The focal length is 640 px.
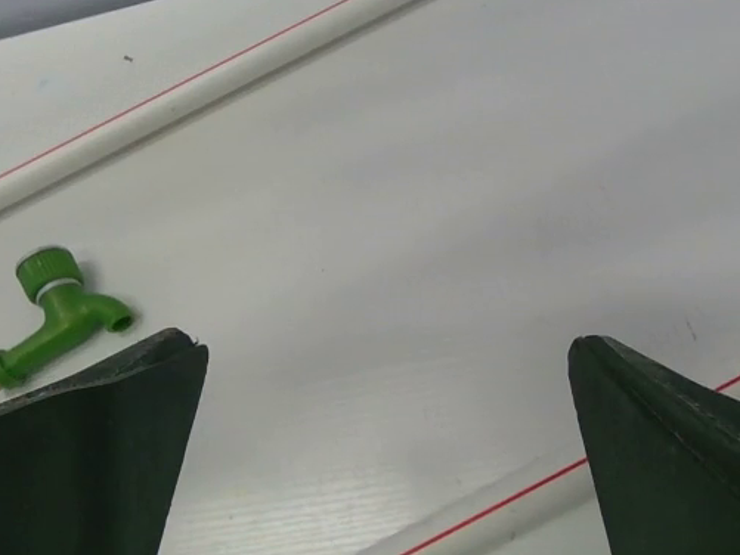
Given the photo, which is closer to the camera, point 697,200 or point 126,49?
point 697,200

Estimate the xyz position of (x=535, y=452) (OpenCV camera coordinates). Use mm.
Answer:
(90, 95, 345)

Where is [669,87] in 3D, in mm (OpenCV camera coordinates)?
(205, -129, 420)

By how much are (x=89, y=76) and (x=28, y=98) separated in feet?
0.195

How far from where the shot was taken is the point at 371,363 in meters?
0.390

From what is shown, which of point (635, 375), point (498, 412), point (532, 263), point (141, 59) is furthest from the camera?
point (141, 59)

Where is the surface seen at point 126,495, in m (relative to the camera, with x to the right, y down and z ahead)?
(-0.041, 0.037, 0.109)

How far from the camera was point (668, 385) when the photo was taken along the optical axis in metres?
0.101

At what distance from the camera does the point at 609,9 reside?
1.516 ft

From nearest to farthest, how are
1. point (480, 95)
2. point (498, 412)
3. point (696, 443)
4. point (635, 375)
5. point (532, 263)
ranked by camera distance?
1. point (696, 443)
2. point (635, 375)
3. point (498, 412)
4. point (532, 263)
5. point (480, 95)

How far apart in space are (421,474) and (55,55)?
1.671 ft

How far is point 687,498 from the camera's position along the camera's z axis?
3.50 inches

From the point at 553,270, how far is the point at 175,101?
32.2cm

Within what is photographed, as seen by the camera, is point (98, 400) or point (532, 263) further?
point (532, 263)

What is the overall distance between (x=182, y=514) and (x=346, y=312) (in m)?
0.153

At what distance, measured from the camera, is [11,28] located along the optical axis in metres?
0.639

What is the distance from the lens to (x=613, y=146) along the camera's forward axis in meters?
0.412

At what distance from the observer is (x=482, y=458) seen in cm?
35.0

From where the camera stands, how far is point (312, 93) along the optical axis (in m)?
0.495

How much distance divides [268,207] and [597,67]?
0.255 m

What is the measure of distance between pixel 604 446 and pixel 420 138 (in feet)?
1.165

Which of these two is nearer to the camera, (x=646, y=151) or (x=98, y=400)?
(x=98, y=400)

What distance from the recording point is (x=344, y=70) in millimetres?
498
